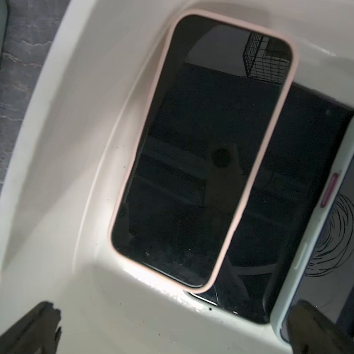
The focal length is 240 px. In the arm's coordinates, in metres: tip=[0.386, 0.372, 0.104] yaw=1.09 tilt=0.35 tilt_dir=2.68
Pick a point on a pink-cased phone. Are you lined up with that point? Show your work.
Pink-cased phone: pixel (203, 148)
Where the gripper would land: (175, 251)
Gap right in the image ≈ 0.016 m
Gap up in the image ≈ 0.060 m
Image right, in the arm's axes = (cos(yaw), sin(yaw)) = (cos(1.09), sin(1.09)) = (0.462, 0.887)
Image up, in the arm's axes = (-sin(yaw), cos(yaw)) = (-0.887, 0.462)
Move = gap right × image right + gap up × image up = 0.016 × (0.462, 0.887) + 0.060 × (-0.887, 0.462) = (-0.046, 0.042) m
Target = tip + move = (0.386, 0.372) + (-0.046, 0.042) = (0.340, 0.414) m
Length of the move = √((-0.046)² + 0.042²) = 0.062 m
Lined up (within 0.02 m)? 0.062 ≥ 0.02, so no
